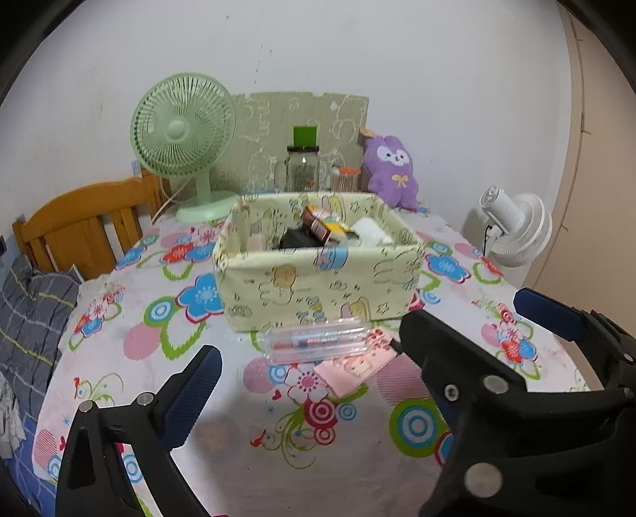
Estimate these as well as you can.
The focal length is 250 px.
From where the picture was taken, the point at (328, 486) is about 5.1 inches away.
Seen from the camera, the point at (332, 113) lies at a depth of 21.3 inches.
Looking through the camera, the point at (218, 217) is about 19.2 inches away.
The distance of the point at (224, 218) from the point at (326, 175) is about 12.4 inches.
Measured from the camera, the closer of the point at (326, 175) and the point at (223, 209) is the point at (223, 209).
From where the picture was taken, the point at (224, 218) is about 19.2 inches away.
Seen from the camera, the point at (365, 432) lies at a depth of 6.6 inches.
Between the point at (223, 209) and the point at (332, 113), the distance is 14.9 inches.
